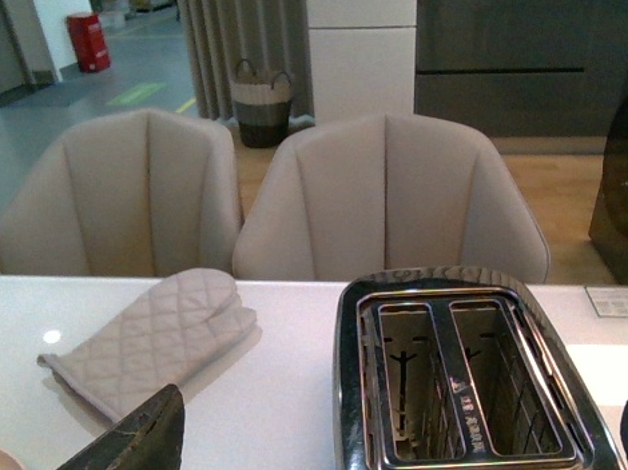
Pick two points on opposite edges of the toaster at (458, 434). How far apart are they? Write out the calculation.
Actual span ≈ 15.4 cm
Edge pixels: (334, 434), (609, 434)
Span in the image = 609 − 334 = 275 px
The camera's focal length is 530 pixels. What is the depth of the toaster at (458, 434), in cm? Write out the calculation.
Depth = focal length × actual span / span in the image = 530 × 15.4 / 275 = 29.7 cm
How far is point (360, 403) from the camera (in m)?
0.316
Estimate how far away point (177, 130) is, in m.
0.951
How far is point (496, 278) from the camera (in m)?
0.428
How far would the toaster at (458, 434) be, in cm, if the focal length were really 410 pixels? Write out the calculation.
Depth = focal length × actual span / span in the image = 410 × 15.4 / 275 = 23.0 cm
